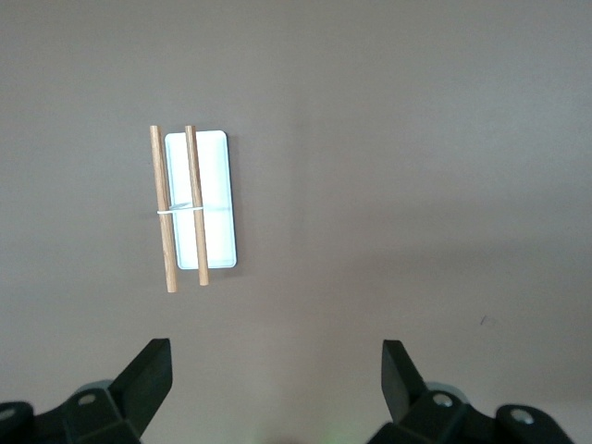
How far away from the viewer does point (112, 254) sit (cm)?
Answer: Looks like 65 cm.
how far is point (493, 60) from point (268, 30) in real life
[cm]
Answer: I'd say 38 cm.
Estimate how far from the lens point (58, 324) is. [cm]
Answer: Somewhere near 68 cm.
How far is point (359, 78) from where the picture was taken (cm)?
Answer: The depth is 60 cm.
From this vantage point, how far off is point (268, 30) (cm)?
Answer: It's about 59 cm away.
